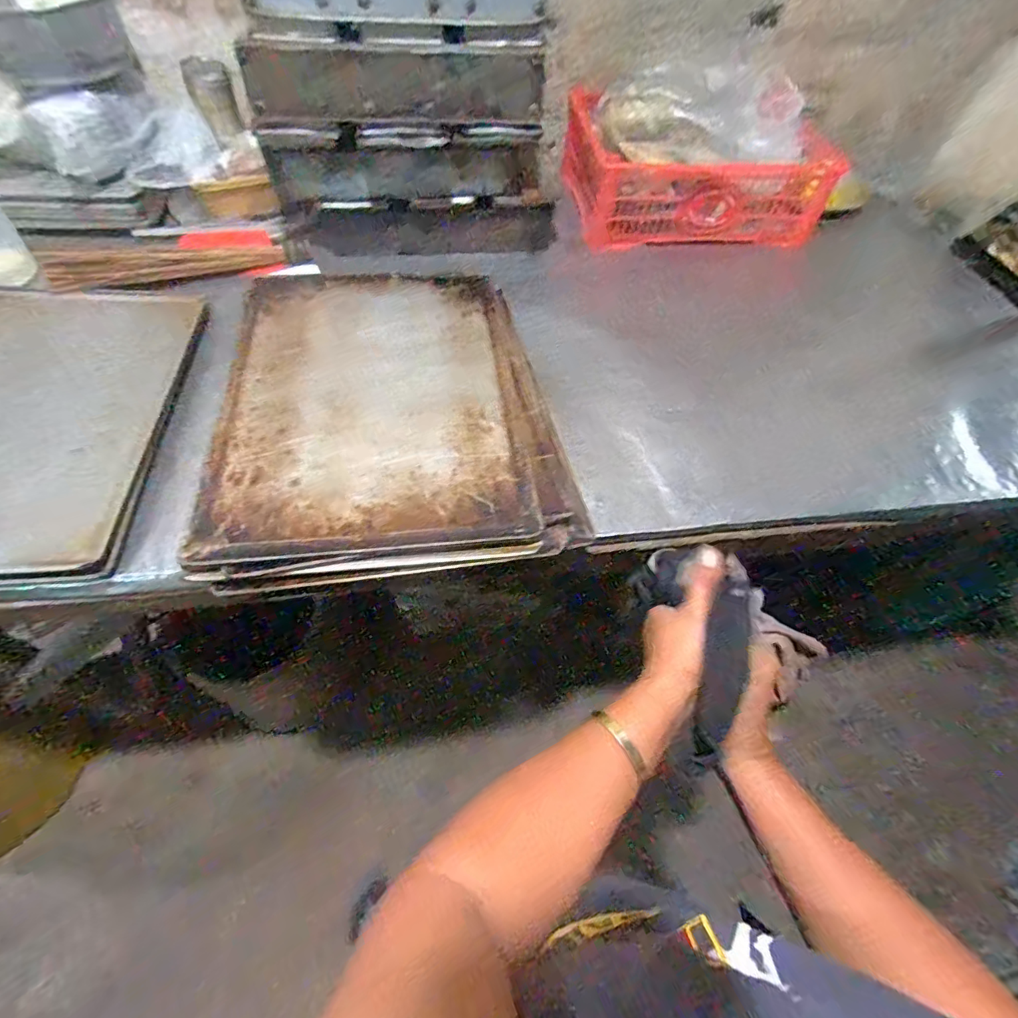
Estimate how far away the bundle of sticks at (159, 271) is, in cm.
79.1
